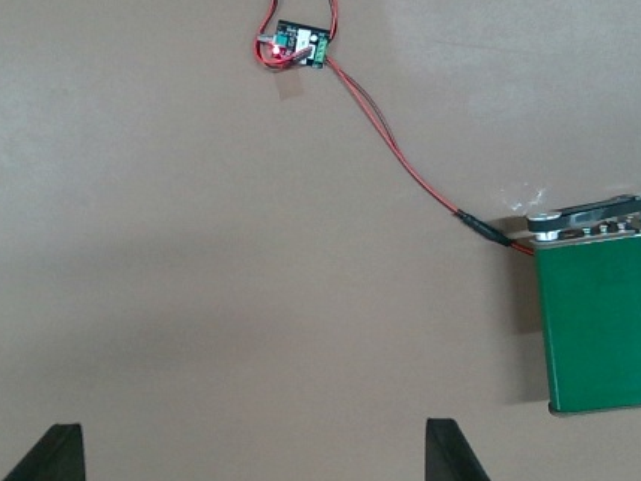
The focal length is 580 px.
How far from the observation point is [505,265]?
568 millimetres

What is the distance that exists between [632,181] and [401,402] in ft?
1.009

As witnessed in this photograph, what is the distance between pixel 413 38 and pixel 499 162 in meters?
0.141

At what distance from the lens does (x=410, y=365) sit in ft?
1.933

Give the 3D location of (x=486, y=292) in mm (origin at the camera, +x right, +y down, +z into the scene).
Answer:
(161, 50, 573)

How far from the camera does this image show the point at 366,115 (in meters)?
0.544

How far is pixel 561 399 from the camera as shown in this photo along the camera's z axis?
1.705 feet

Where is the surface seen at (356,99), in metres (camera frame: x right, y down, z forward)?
(0.033, -0.133, 0.541)

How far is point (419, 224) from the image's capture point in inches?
22.14

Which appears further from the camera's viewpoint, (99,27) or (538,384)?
(538,384)

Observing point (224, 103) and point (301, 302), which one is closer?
point (224, 103)

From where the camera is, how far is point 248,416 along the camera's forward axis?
604 millimetres

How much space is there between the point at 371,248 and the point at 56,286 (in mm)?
323

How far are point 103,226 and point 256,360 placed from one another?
0.672 ft

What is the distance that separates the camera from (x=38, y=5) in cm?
53.0

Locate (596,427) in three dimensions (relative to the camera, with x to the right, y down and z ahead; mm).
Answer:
(276, 187, 597)

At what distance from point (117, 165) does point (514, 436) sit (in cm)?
48.2

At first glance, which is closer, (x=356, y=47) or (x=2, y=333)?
(x=356, y=47)

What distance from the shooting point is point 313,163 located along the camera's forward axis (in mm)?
554

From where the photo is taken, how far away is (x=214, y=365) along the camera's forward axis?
594 mm

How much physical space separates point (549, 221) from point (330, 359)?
246 mm
